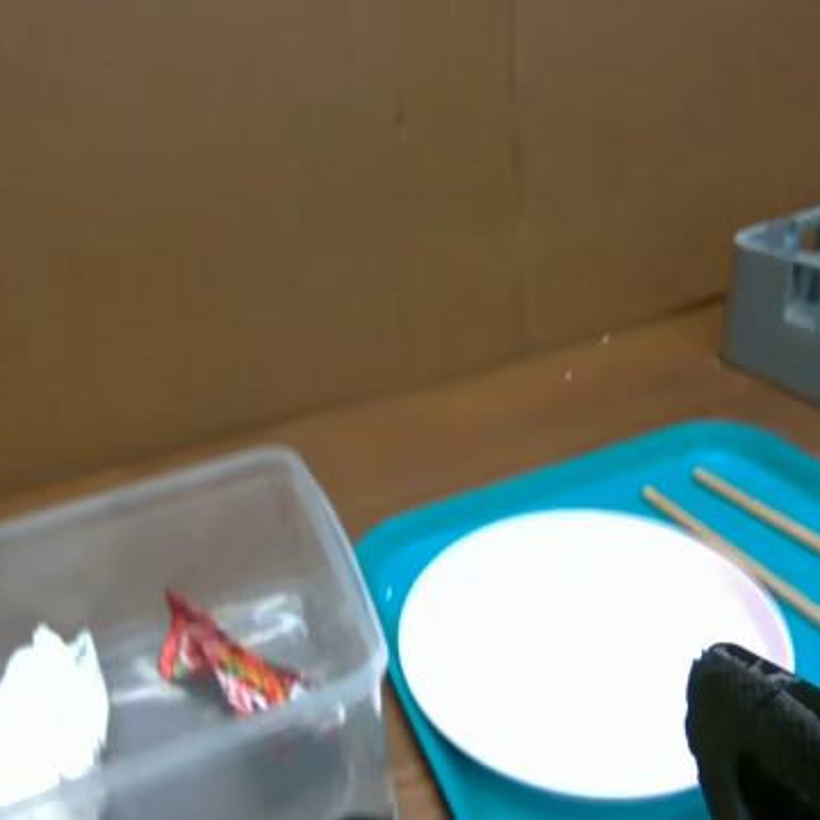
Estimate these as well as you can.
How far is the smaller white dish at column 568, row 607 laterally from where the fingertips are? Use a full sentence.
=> Seen from the wrist camera, the smaller white dish at column 568, row 607 is offset from the fingertips by 0.126 m right.
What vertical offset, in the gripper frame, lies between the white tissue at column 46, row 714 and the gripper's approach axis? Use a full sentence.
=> In the eye-in-hand camera, the up/down gap between the gripper's aim and the white tissue at column 46, row 714 is 0.218 m down.
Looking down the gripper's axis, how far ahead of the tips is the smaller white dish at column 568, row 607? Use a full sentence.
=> The fingertips would draw even with the smaller white dish at column 568, row 607 after a forward move of 0.247 m.
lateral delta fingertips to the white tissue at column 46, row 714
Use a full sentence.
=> Lining my fingers up with the white tissue at column 46, row 714 takes a sideways move of 0.143 m left.
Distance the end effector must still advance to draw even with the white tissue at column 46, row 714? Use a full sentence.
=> The approach-axis offset between the TCP and the white tissue at column 46, row 714 is 0.187 m.
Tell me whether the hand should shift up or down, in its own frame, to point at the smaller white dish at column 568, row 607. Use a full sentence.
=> In gripper coordinates, pointing straight at the smaller white dish at column 568, row 607 requires the gripper to move down.
